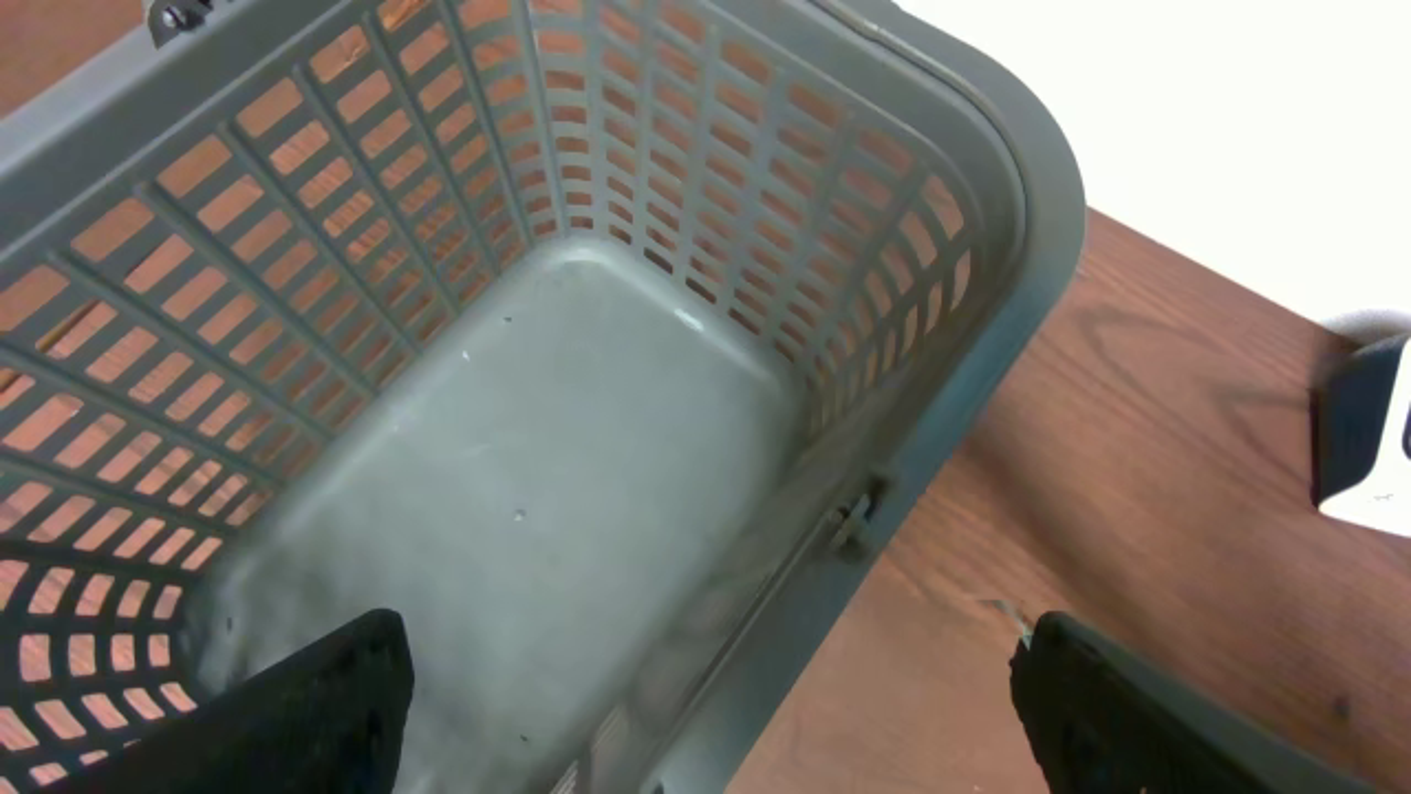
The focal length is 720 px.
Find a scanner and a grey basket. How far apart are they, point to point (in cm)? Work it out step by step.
Scanner: pixel (1370, 431), depth ~ 46.0 cm
Grey basket: pixel (1037, 199), depth ~ 22.8 cm
Gap across the image ~ 33.6 cm
Depth gap = 46.0 - 22.8 = 23.2 cm
Total distance = sqrt(gap across the image**2 + depth gap**2) = sqrt(33.6**2 + 23.2**2) = 40.8 cm
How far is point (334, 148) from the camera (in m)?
0.305
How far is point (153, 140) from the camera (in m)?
0.244
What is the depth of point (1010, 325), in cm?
21.7
